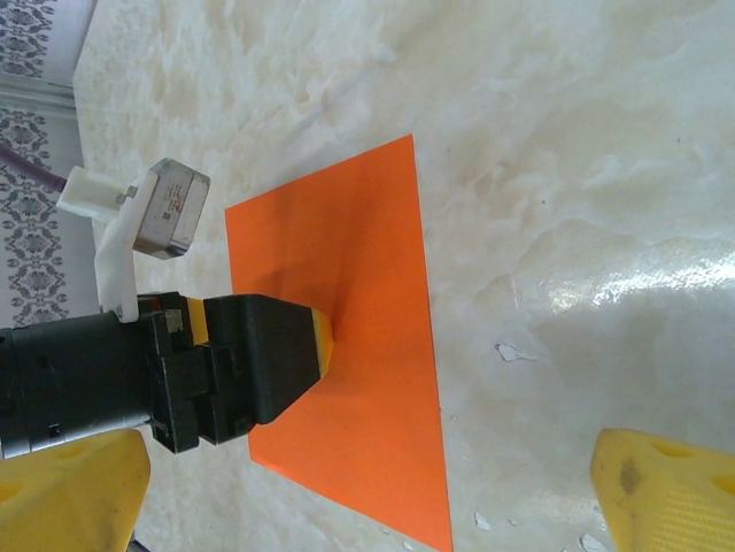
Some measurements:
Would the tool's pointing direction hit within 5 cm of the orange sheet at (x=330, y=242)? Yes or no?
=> Yes.
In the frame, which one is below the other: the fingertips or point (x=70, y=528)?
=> Point (x=70, y=528).
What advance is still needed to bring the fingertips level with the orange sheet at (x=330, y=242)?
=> 17.3 cm.
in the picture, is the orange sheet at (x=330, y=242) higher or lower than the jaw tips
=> Higher.
